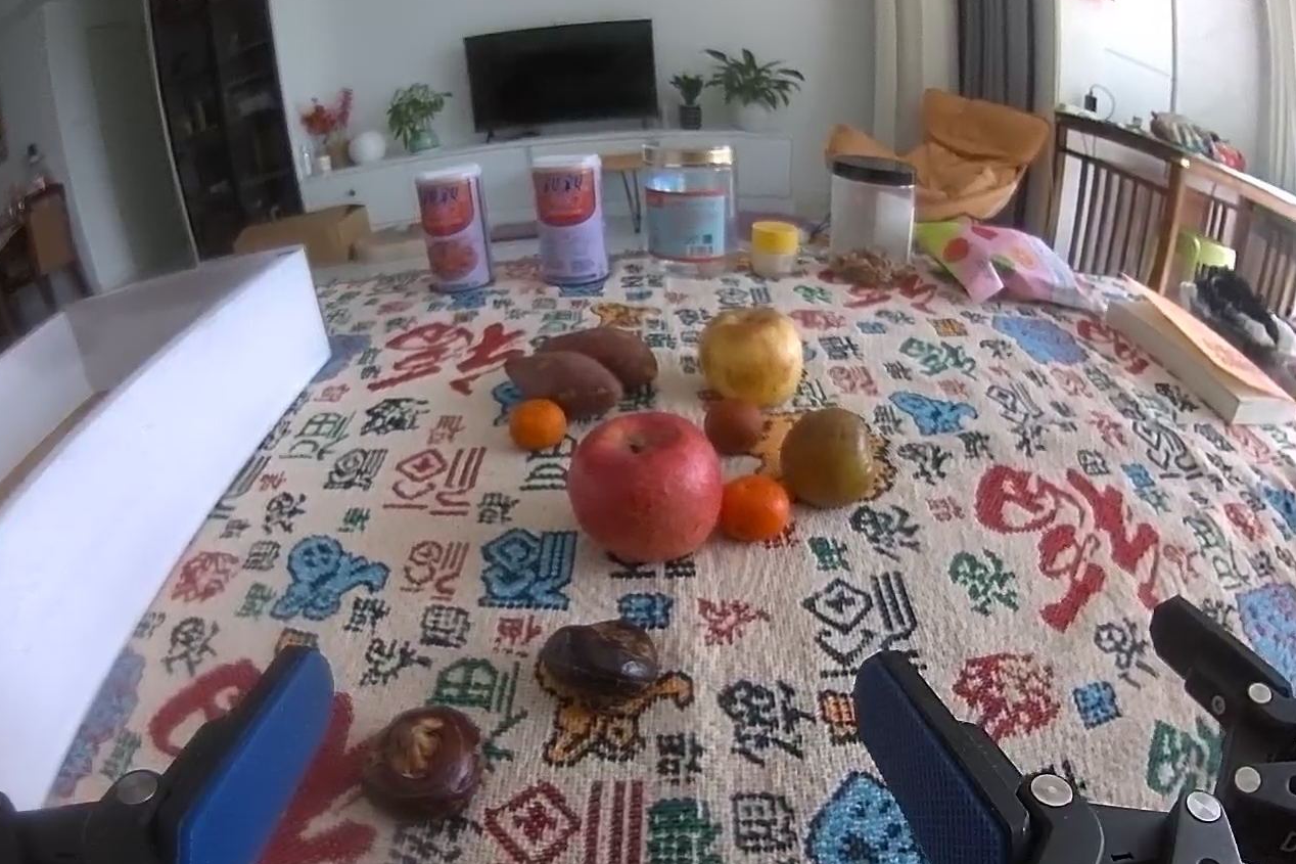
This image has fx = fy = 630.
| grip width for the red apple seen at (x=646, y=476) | 6.3 centimeters |
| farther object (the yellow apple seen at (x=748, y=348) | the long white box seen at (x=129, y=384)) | the yellow apple |
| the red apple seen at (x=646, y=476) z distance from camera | 24.6 centimeters |
